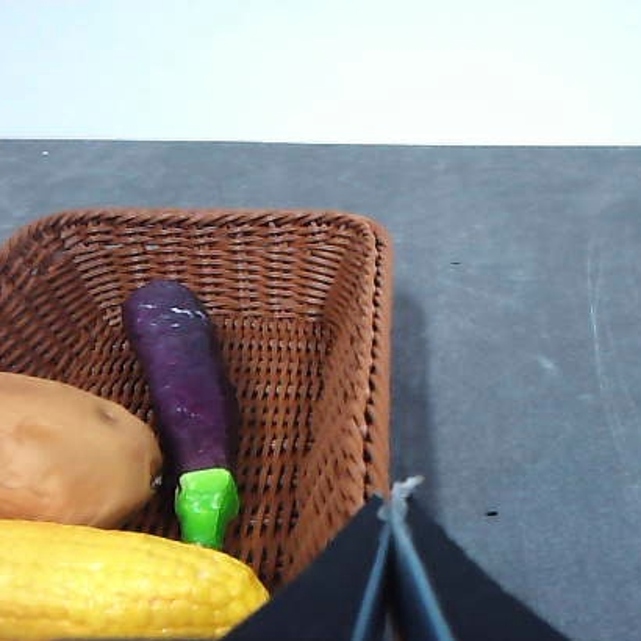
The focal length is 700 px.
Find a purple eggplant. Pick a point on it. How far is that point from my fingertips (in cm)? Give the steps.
Where the fingertips would meet: pixel (399, 508), depth ≈ 13.4 cm
Purple eggplant: pixel (183, 383), depth ≈ 28.6 cm
Ahead = object depth - fingertip depth = 28.6 - 13.4 = 15.2 cm
Right of the fingertips ≈ -8.8 cm
Down from the fingertips ≈ -2.1 cm
Total distance = √(ahead² + right² + down²) = √(15.2² + (-8.8)² + (-2.1)²) = 17.7 cm
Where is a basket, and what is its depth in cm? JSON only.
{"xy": [311, 282], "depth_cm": 39.8}
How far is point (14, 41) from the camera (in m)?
0.663
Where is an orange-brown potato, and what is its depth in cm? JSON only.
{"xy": [13, 449], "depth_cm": 22.4}
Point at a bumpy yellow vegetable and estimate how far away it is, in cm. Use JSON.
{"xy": [60, 583], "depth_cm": 19.8}
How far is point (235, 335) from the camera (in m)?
0.389
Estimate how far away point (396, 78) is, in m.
0.688
